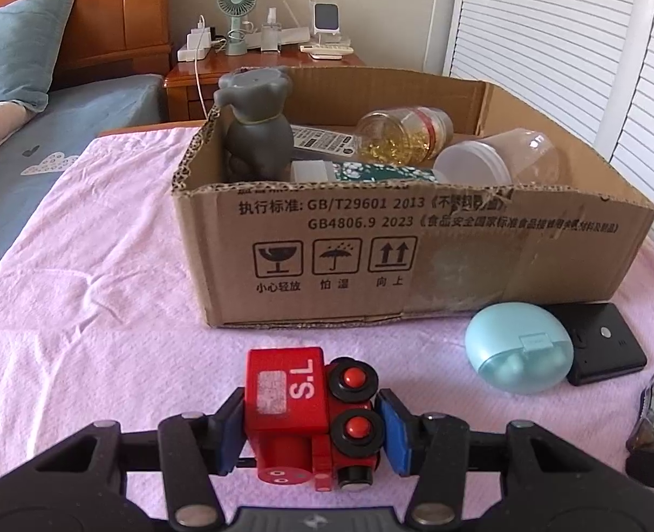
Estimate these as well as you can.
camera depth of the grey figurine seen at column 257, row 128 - 22.4 centimeters.
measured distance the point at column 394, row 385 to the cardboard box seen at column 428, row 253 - 6.0 centimeters.
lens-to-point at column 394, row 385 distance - 17.2 centimeters.
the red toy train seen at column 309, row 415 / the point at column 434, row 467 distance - 5.7 centimeters.
